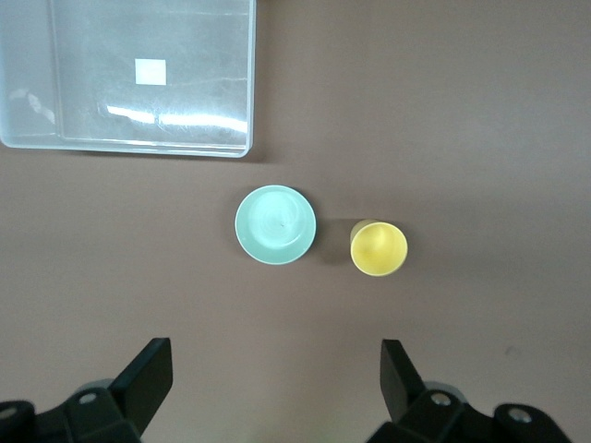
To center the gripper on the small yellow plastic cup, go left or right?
right
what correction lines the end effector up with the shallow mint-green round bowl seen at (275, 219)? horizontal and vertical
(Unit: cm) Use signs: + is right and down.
(-2.7, -3.6)
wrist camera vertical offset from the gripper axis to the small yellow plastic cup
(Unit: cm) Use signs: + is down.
-0.1
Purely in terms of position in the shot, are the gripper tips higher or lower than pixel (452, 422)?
higher
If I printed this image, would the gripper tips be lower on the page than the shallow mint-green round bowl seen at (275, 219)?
yes
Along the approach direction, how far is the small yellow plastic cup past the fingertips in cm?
37.7
